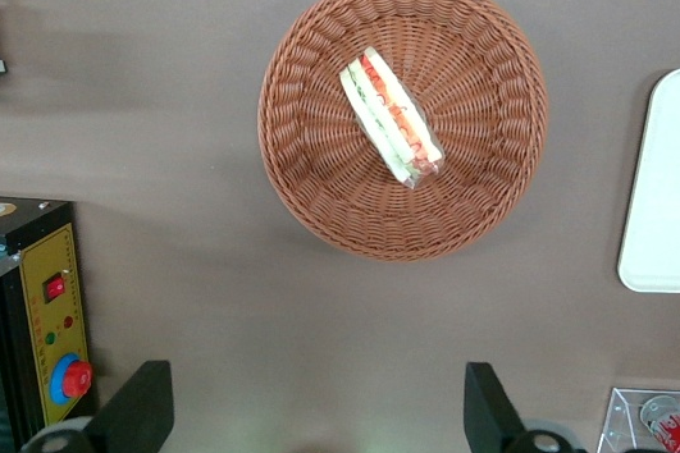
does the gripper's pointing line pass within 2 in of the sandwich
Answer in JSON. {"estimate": false}
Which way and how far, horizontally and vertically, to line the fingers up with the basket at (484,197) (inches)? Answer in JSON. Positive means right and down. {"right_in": 5.9, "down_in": -0.1}
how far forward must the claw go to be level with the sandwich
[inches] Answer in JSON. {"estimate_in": 12.3}
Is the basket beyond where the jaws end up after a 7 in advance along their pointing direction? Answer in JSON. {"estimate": true}
